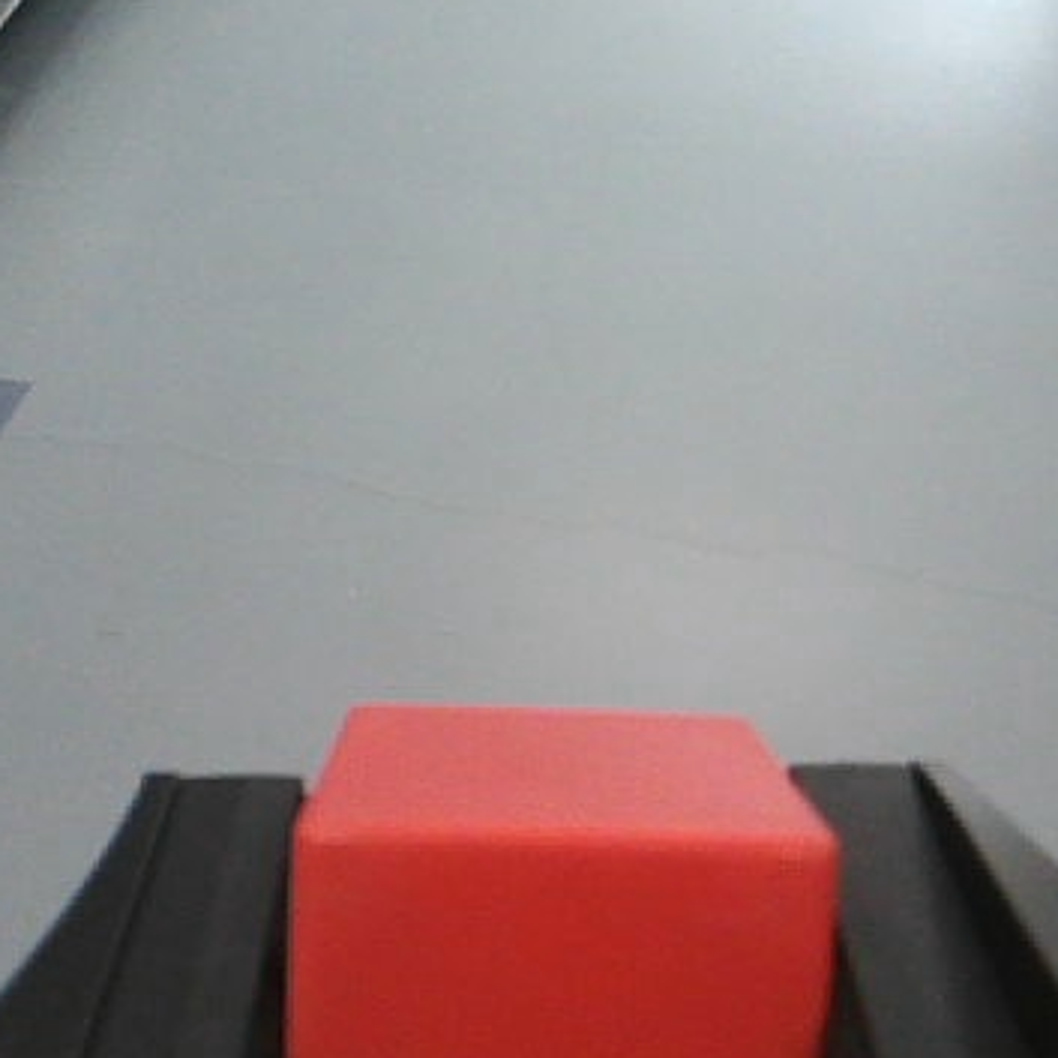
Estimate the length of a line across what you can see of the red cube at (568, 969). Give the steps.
True size ≈ 3.5 cm
Edges: (289, 969), (834, 969)
Size in pixels = 834 − 289 = 545 px
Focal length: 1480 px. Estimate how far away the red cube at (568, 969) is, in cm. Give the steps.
Distance from the camera = focal length × true size ÷ size in pixels = 1480 × 3.5 ÷ 545 = 9.5 cm
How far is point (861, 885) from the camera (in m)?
0.102
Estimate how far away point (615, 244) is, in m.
1.713
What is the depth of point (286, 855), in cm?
10.6
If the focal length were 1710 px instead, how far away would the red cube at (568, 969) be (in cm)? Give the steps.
Distance from the camera = focal length × true size ÷ size in pixels = 1710 × 3.5 ÷ 545 = 11.0 cm
